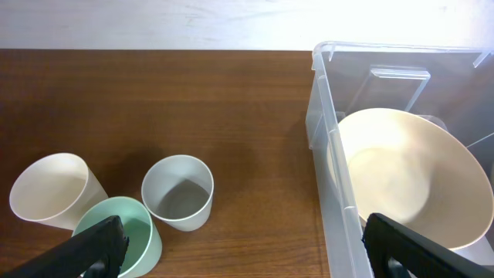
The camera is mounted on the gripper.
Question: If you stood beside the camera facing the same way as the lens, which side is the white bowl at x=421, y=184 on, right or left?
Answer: Right

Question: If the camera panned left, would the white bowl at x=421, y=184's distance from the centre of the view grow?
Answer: Yes

